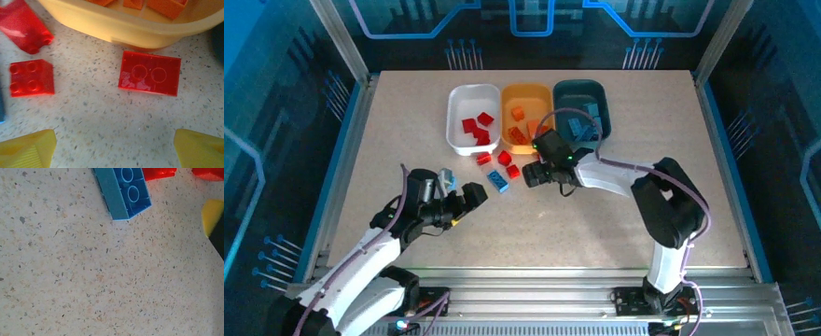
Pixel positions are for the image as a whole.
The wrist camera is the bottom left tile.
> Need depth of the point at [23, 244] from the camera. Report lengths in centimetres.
15.6 cm.
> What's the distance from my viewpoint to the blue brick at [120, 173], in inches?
It's 7.1 in away.
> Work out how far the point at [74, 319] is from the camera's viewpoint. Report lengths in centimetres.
The camera is 18.2 cm from the point at [74, 319].
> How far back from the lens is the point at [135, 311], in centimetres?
I'd say 22.8 cm.
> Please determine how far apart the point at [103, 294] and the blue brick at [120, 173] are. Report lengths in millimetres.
It's about 99 mm.
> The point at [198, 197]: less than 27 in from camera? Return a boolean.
True
